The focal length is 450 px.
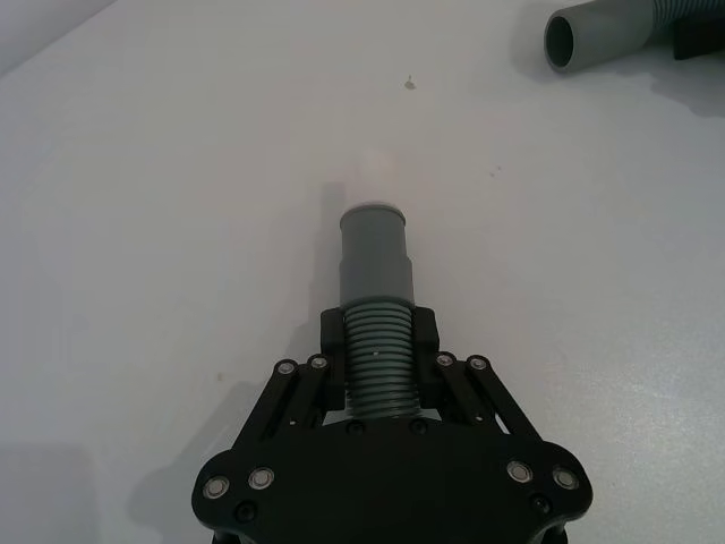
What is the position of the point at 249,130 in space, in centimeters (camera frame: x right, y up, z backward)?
(-5.7, 7.2, -22.5)

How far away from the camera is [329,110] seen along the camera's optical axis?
0.227 meters

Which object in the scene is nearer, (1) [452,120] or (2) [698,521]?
(2) [698,521]

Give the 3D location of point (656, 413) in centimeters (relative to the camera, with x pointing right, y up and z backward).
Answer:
(11.0, -5.2, -16.4)

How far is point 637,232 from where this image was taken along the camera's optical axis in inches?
7.98

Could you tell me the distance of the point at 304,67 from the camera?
0.238 metres

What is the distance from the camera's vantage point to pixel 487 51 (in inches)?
9.82

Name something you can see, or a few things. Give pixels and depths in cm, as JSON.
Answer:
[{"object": "corrugated hose", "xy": [380, 375], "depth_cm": 14.3}, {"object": "white-tipped cuff", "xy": [374, 243], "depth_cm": 16.5}]

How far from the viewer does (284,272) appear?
0.643ft

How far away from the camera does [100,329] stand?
0.182 meters

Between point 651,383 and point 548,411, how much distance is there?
0.145 feet

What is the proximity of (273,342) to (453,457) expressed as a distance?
4.00 inches

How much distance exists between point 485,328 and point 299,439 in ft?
0.306

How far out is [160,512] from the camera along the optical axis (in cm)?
15.5

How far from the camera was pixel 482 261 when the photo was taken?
0.186 metres

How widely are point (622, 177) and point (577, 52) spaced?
0.070 meters

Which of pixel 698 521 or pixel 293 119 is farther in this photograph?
pixel 293 119
